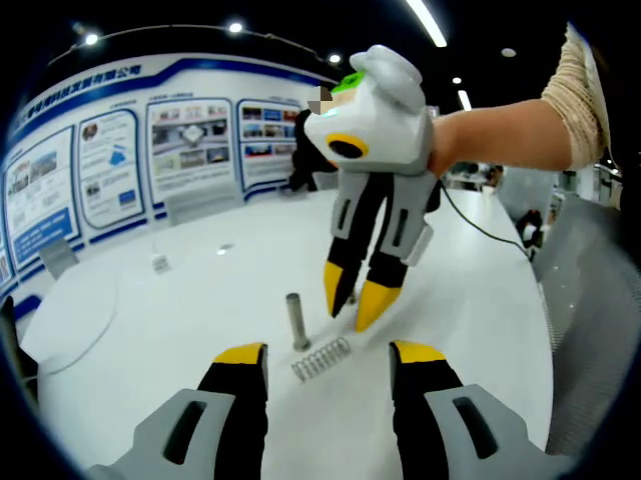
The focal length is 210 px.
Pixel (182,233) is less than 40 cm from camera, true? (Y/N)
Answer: N
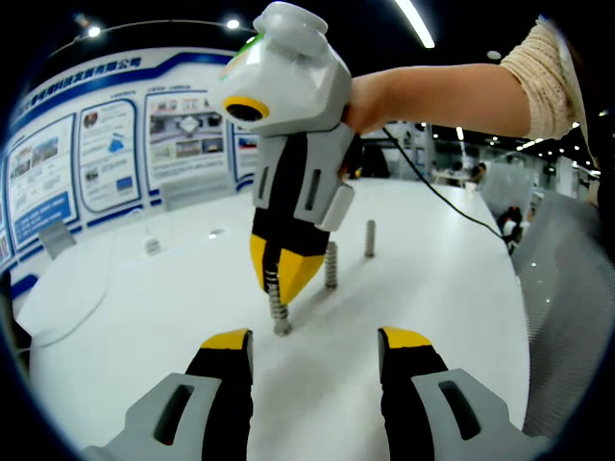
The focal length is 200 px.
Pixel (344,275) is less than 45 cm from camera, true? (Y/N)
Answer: Y
